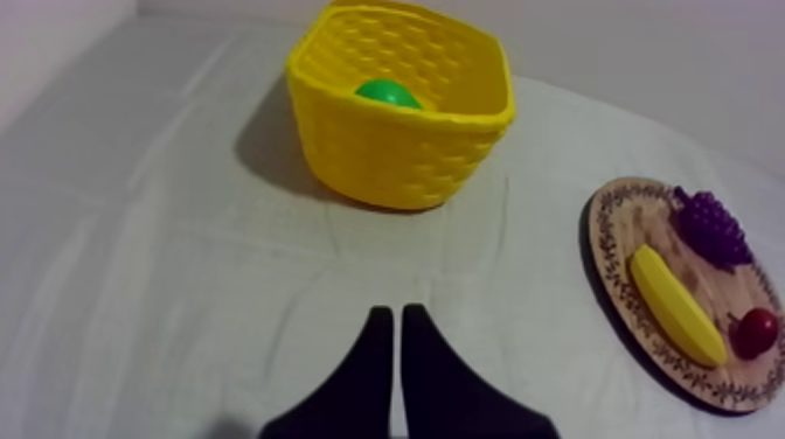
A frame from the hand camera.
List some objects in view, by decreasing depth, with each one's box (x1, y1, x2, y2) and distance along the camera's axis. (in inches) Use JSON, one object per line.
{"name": "brown oval plate", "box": [586, 177, 785, 413], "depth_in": 18.8}
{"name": "purple toy grapes", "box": [674, 187, 752, 271], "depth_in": 17.8}
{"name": "green ball", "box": [355, 79, 422, 109], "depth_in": 17.2}
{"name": "red toy cherry", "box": [732, 308, 779, 360], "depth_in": 13.7}
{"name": "yellow toy banana", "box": [631, 245, 728, 367], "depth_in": 13.7}
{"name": "yellow basket", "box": [286, 0, 514, 209], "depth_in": 13.6}

